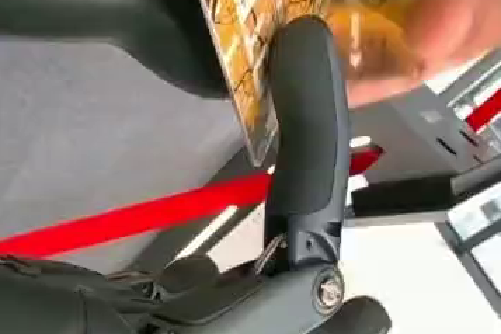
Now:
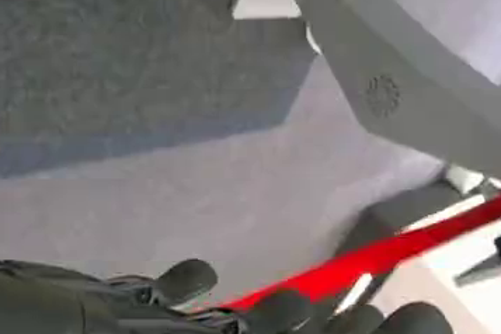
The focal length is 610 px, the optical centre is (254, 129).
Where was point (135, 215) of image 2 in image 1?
[22, 106]
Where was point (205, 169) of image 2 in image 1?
[102, 70]
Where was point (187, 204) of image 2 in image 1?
[79, 102]
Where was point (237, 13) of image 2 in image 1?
out of view
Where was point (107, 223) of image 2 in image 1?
out of view
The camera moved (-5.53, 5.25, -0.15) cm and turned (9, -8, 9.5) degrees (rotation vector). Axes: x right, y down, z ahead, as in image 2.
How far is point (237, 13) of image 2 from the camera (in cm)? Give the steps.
In image 1: out of view, so can't triangulate
Depth by eye ≈ 161.5 cm
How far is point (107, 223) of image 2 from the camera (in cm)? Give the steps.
In image 1: out of view, so can't triangulate
Depth by eye ≈ 199.3 cm
